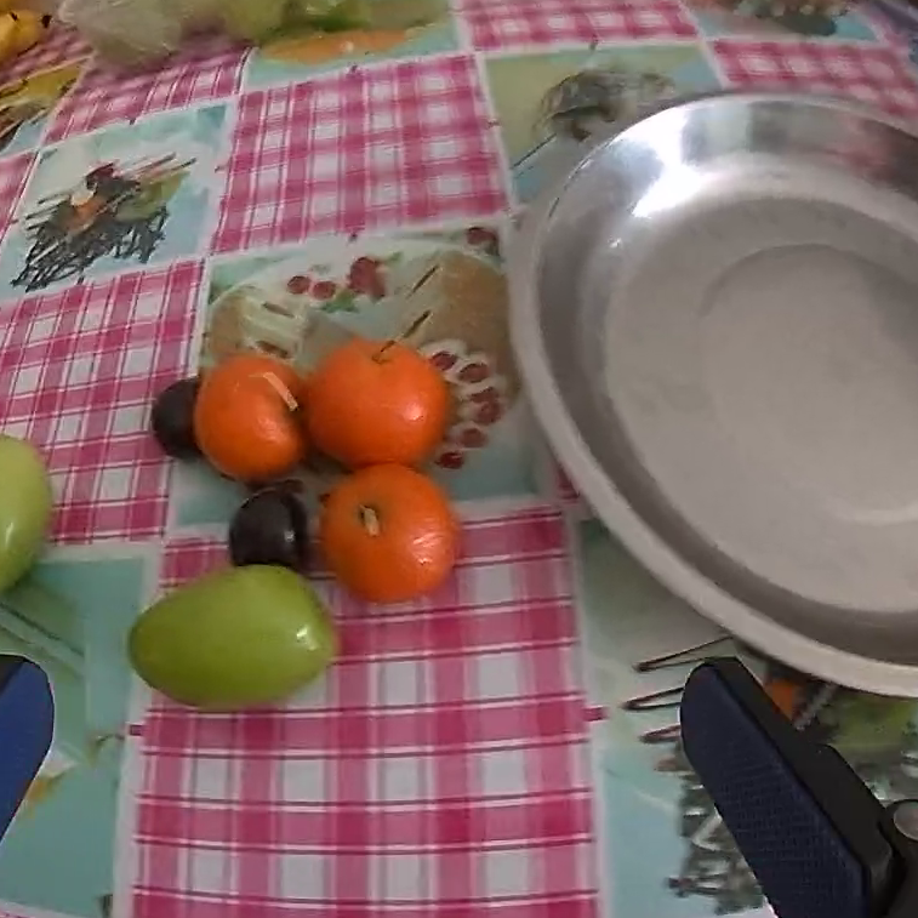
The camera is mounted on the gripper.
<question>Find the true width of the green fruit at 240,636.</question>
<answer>3.5 cm</answer>
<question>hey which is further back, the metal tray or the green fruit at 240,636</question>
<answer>the metal tray</answer>
